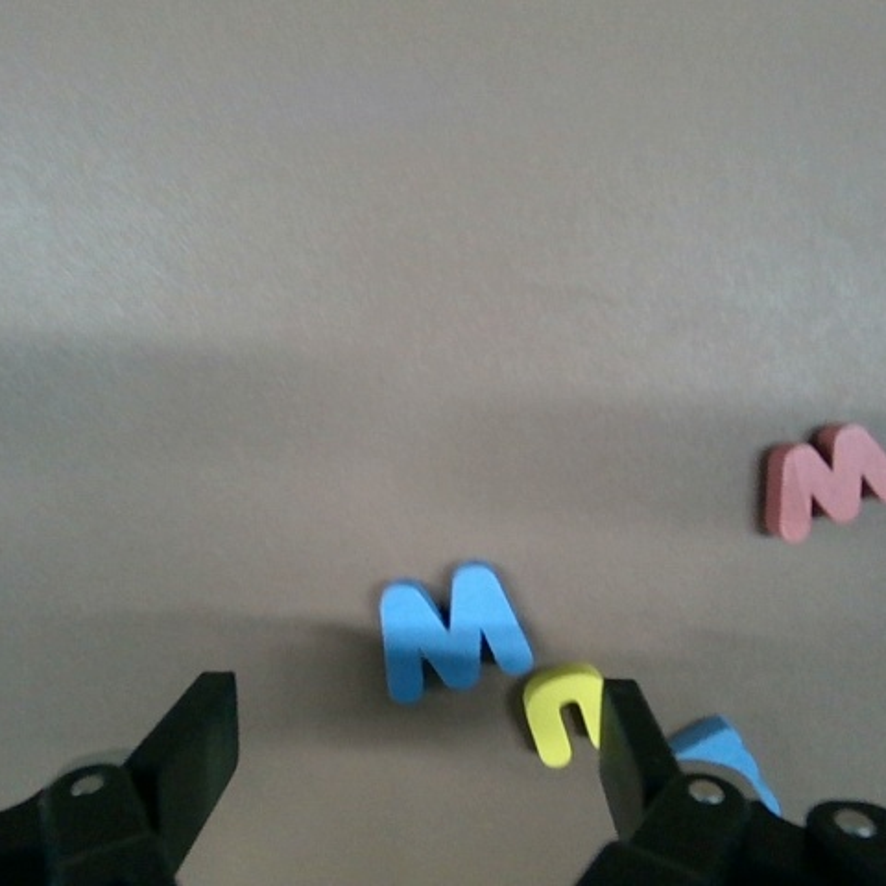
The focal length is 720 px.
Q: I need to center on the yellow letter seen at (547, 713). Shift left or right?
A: Hmm, right.
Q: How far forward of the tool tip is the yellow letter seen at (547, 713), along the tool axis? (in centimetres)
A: 2.4 cm more.
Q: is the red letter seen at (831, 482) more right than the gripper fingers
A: Yes
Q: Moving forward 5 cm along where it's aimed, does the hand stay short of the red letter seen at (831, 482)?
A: No
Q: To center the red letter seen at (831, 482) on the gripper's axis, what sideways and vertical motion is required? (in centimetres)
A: The gripper should go 10.5 cm right and 5.2 cm up.
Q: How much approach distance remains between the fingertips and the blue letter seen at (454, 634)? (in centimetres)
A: Close to 2.2 cm.
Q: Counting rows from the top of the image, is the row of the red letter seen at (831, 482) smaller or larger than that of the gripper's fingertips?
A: The row number is smaller for the red letter seen at (831, 482).
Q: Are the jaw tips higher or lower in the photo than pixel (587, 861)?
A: The jaw tips are higher in the photo.
